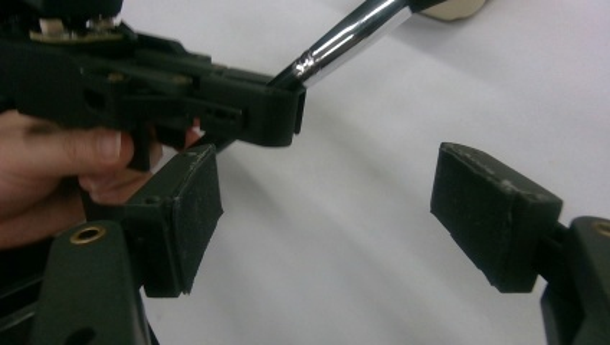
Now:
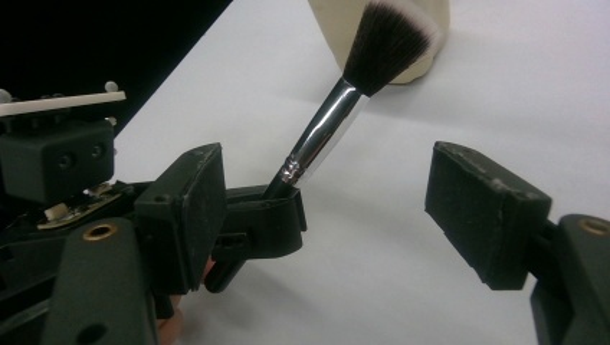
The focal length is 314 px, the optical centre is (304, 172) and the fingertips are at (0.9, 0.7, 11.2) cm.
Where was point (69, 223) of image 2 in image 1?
[64, 43]
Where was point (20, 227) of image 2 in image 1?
[11, 30]
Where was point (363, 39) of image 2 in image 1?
out of view
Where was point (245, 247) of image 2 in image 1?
[236, 126]
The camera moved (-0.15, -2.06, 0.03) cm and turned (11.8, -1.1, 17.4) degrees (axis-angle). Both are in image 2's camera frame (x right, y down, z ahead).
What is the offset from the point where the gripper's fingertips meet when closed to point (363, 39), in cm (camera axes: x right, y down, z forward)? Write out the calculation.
Same point in image 1: out of view, so can't triangulate
Depth: about 11.1 cm
Right of the camera = (x - centre x) * depth / focal length = (363 - 304) * 11.1 / 314 = 2.1 cm
Down from the camera = (y - centre y) * depth / focal length = (39 - 172) * 11.1 / 314 = -4.7 cm
Offset = (right, down, depth) - fingertips = (2.1, -4.7, 11.1) - (0.9, 0.7, 11.2) = (1.2, -5.4, -0.1) cm
Between the fingers? no
